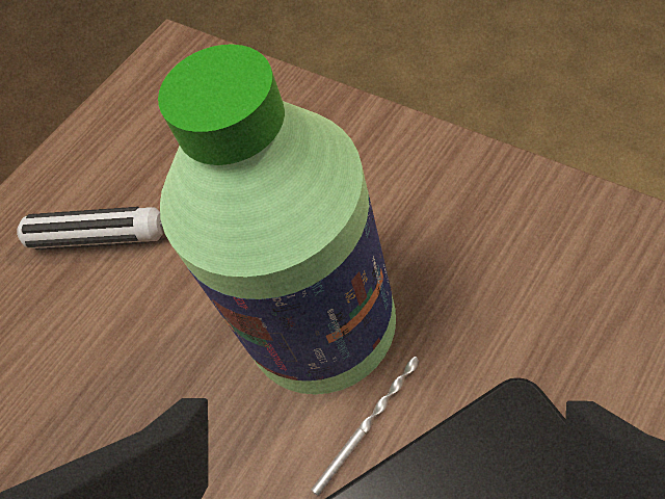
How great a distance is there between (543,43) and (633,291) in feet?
3.37

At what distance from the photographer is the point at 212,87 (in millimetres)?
175

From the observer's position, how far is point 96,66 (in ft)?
4.54

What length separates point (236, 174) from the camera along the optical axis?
182 millimetres

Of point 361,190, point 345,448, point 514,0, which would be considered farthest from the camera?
point 514,0

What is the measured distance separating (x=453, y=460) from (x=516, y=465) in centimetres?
2.2

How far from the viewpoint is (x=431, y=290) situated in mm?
289

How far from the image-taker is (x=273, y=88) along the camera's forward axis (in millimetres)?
174

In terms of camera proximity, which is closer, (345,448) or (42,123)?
(345,448)

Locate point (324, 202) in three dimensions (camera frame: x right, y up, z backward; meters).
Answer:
(-0.002, 0.013, -0.192)

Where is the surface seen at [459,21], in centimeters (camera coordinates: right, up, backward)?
(23.3, 41.7, -126.3)

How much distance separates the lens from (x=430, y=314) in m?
0.28

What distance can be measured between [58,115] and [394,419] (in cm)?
123.6

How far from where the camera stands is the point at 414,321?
0.28m

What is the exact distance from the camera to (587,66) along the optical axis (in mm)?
1152

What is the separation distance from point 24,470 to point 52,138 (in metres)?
0.18

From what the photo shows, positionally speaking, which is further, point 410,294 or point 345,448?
point 410,294
